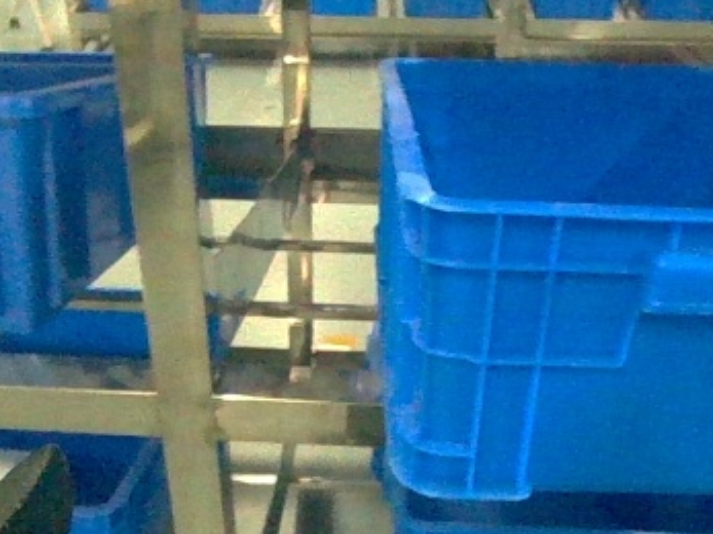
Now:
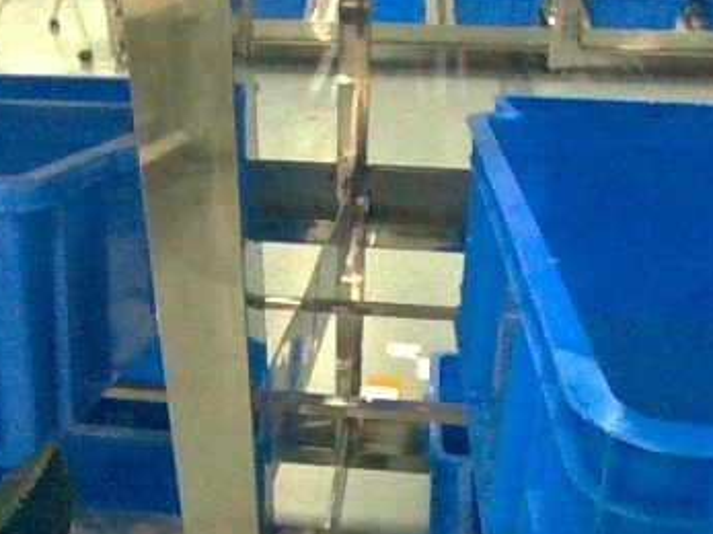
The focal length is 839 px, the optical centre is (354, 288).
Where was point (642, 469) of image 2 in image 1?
[444, 225]
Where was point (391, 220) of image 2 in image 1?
[334, 177]
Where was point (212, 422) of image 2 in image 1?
[171, 260]
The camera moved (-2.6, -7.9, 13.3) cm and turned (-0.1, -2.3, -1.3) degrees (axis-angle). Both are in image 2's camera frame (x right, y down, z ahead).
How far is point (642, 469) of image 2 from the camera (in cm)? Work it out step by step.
Same point in image 1: (444, 225)
Lens distortion: small
With the camera's turn undone = (444, 225) rotated by (0.1, 2.3, 1.3) degrees = (480, 226)
Parallax in y = 226 − 469 = -243 px
Pixels from centre = 226 − 288 = -62 px
Depth = (focal length × move down − pixels from centre × move ahead) ÷ parallax = (839 × (-7.9) − (-62) × 13.3) ÷ (-243) = (-6628.1 − (-824.6)) ÷ (-243) = -5803.5 ÷ (-243) = 23.9 cm
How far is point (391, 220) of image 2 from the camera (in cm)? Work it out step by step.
Same point in image 1: (334, 177)
Lens distortion: small
With the camera's turn undone = (334, 177) rotated by (0.1, 2.3, 1.3) degrees = (370, 175)
Parallax in y = 175 − 220 = -45 px
Pixels from centre = 175 − 288 = -113 px
Depth = (focal length × move down − pixels from centre × move ahead) ÷ parallax = (839 × (-7.9) − (-113) × 13.3) ÷ (-45) = (-6628.1 − (-1502.9)) ÷ (-45) = -5125.2 ÷ (-45) = 113.9 cm
